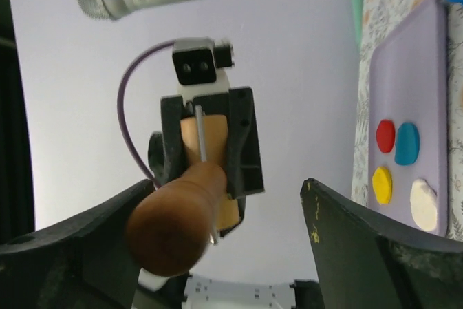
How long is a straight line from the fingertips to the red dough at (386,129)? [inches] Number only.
16.8
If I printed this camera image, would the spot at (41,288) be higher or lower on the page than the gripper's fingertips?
lower
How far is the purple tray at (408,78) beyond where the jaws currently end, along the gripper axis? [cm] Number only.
26.8
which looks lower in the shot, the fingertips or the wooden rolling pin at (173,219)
the wooden rolling pin at (173,219)
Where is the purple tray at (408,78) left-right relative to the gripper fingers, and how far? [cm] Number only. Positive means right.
+25.8
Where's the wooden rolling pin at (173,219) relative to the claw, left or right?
left
